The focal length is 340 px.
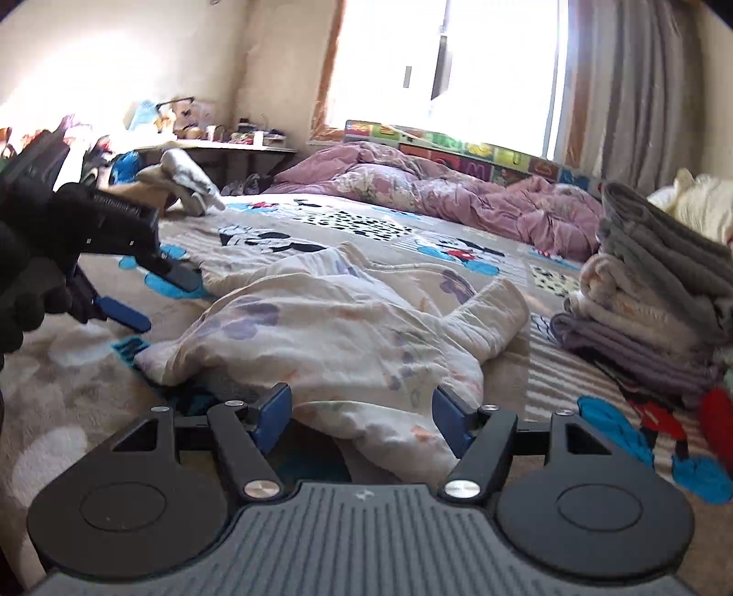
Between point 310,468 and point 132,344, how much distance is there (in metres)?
0.191

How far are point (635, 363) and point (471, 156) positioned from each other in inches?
60.93

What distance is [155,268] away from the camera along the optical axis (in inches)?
8.19

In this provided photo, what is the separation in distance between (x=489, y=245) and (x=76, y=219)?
1.027 metres

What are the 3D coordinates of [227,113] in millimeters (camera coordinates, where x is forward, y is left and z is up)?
(2068, 984, 1436)

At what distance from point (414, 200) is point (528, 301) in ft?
3.254

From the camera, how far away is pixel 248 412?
94 mm

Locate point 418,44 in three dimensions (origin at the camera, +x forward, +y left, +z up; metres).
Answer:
(1.567, -0.335, 1.582)

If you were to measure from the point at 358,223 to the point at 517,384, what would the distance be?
723mm

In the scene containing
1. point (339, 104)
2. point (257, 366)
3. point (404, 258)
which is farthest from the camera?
point (339, 104)

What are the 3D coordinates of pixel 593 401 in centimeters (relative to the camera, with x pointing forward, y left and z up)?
(27.4, -23.0, -9.2)

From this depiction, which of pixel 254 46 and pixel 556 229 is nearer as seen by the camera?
pixel 556 229

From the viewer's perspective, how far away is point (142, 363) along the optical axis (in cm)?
21.1

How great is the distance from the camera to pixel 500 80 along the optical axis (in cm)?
148.3

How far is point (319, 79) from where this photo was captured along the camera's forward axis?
179.2 cm

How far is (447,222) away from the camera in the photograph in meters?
1.311

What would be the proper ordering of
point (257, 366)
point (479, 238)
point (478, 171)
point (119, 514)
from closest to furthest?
point (119, 514)
point (257, 366)
point (479, 238)
point (478, 171)

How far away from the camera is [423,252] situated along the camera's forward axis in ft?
2.354

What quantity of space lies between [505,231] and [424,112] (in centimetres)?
91.8

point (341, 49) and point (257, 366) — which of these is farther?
point (341, 49)

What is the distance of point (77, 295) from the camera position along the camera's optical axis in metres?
0.208

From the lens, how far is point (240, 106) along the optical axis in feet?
6.741
